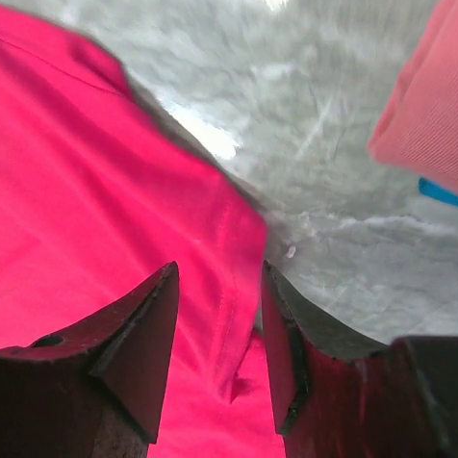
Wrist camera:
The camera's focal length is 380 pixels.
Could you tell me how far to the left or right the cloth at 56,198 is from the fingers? Estimate: 9.7 centimeters left.
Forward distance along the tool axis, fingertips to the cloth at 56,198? Estimated 6.9 centimeters.
